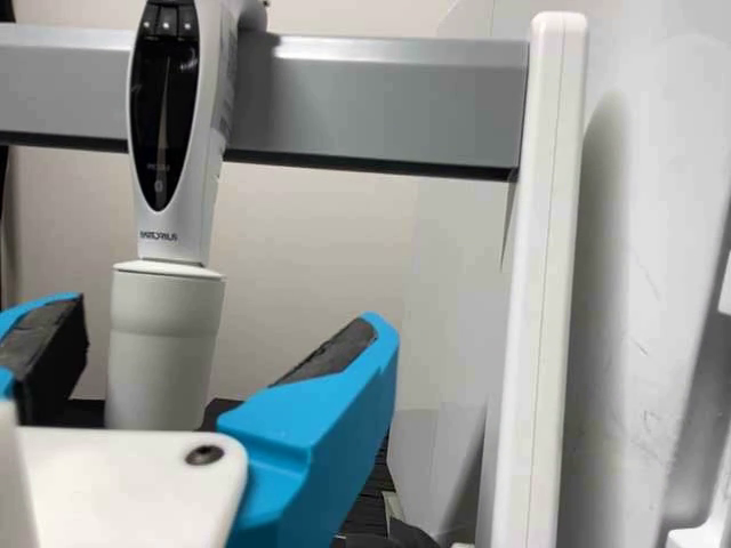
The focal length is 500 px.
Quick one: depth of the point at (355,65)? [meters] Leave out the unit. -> 0.191
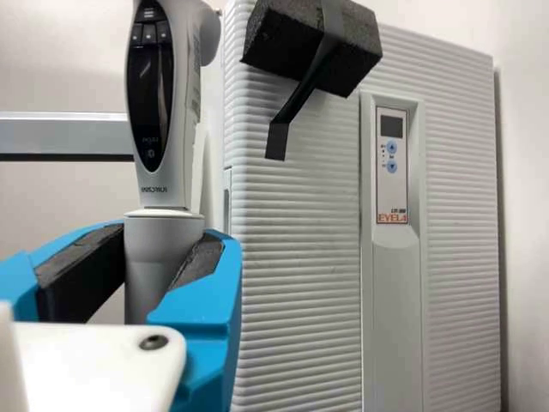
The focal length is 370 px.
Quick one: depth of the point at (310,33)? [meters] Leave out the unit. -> 0.281
